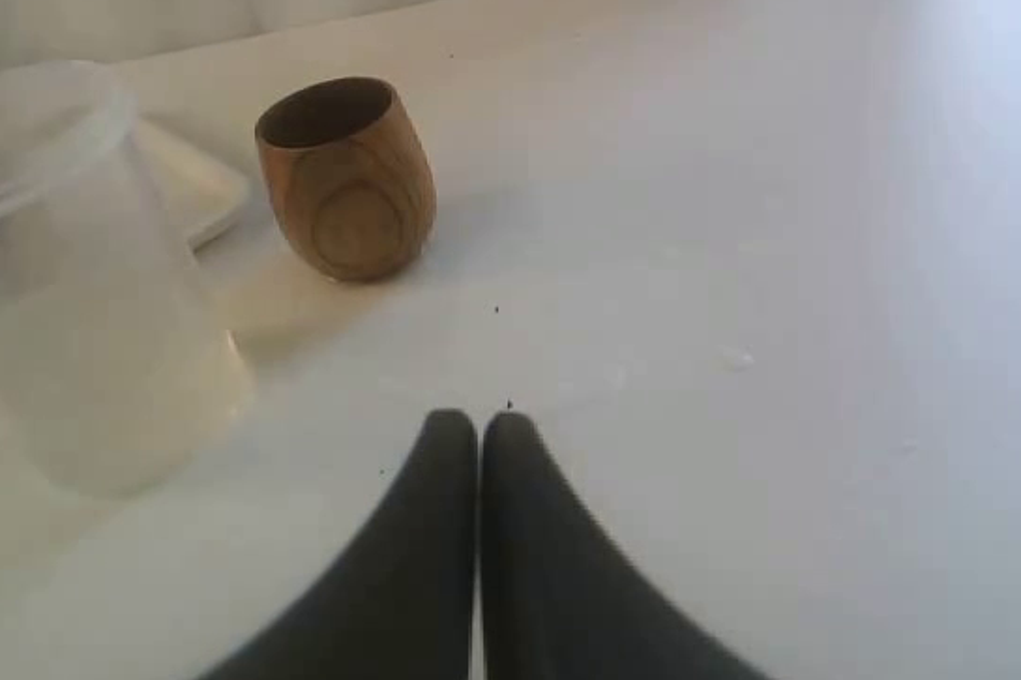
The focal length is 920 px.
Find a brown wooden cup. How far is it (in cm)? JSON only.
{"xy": [343, 178], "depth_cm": 42.4}
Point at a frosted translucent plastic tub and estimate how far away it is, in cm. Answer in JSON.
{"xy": [47, 274], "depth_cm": 32.8}
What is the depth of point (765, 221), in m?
0.43
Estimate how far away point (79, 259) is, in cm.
33.4
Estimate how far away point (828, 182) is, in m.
0.45
